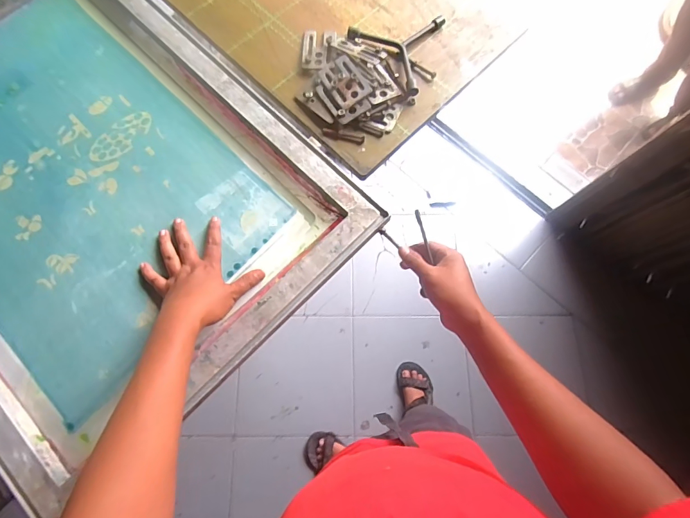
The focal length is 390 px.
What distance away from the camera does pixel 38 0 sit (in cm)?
62.8

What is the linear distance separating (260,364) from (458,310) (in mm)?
1069

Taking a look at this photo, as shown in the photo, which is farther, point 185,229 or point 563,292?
point 563,292

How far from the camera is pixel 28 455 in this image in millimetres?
433

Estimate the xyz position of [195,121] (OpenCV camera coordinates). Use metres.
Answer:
(-0.219, -0.202, 0.572)

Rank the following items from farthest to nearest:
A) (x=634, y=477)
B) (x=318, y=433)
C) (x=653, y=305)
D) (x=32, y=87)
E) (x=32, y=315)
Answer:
(x=653, y=305) → (x=318, y=433) → (x=32, y=87) → (x=32, y=315) → (x=634, y=477)

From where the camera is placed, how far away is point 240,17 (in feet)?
2.047

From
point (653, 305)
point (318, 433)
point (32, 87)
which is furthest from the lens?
point (653, 305)

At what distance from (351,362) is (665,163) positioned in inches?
42.68

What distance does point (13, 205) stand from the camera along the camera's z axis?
1.754 ft

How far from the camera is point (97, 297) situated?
1.653 feet

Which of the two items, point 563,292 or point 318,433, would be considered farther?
point 563,292

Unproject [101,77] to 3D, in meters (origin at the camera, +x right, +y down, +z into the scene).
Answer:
(-0.367, -0.274, 0.589)

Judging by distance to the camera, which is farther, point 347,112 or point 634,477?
point 347,112

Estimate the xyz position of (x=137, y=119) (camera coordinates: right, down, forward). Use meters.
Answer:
(-0.305, -0.205, 0.575)

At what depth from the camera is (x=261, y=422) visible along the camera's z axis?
132.6 cm

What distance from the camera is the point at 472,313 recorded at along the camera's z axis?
1.444ft

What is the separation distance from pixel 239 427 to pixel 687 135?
1.522 m

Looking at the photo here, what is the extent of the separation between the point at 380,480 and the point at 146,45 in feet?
2.191

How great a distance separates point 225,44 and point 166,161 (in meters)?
0.217

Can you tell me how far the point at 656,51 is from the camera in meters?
1.773

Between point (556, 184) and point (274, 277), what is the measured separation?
141.9 centimetres

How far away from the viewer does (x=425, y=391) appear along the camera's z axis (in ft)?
4.272
